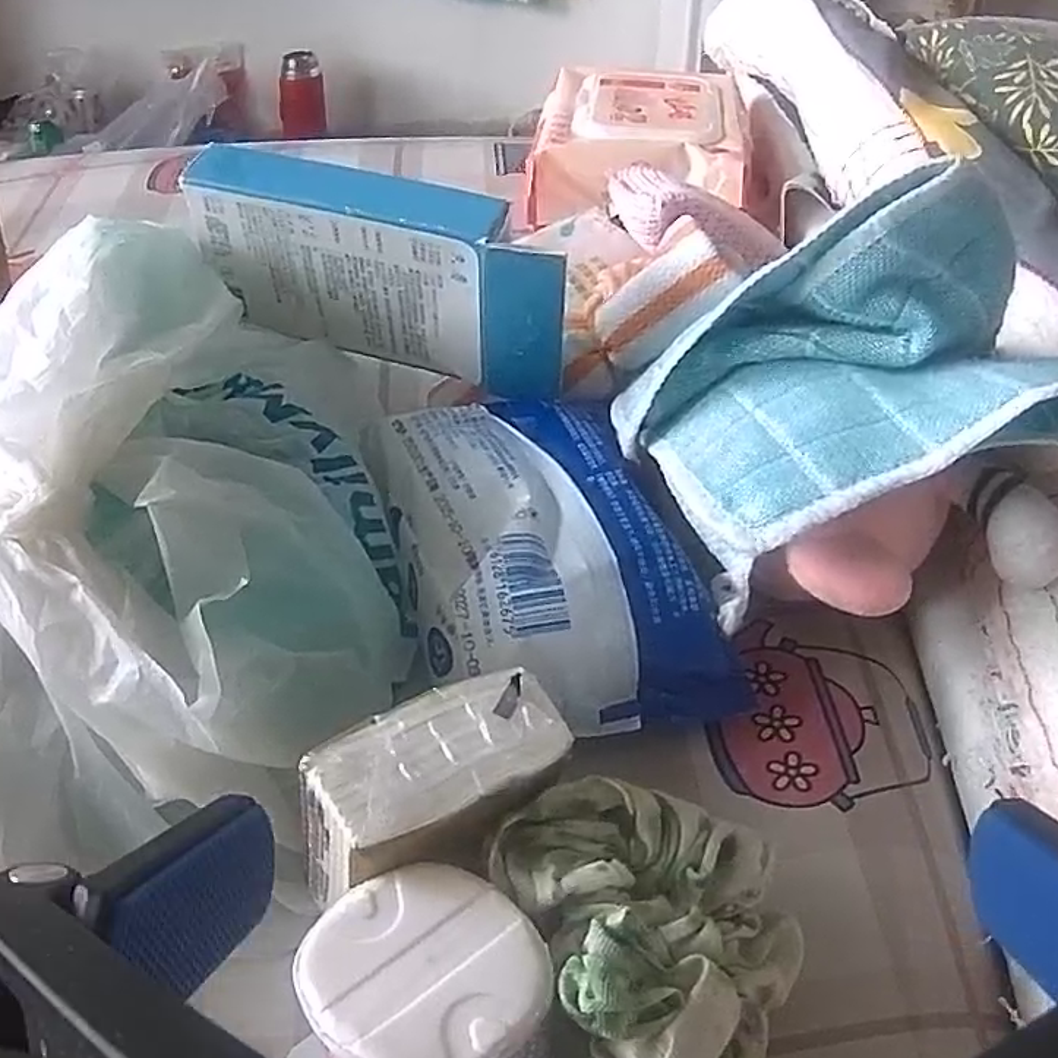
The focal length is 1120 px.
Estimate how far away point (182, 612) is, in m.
0.259
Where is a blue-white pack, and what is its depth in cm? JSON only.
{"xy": [558, 565], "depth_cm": 31.4}
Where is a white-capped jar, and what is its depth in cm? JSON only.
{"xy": [430, 991], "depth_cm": 20.5}
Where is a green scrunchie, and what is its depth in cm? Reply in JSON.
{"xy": [662, 916], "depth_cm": 23.1}
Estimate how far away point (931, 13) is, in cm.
158.4
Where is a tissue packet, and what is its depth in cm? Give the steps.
Location: (445, 760)
Edges: (405, 702), (458, 862)
Size in pixels = sqrt((458 - 405)^2 + (862 - 702)^2) = 169 px
Real size ≈ 3.6 cm
Distance from the camera = focal length * real size / size in pixels = 1120 * 3.6 / 169 = 23.9 cm
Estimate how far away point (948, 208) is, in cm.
29.4
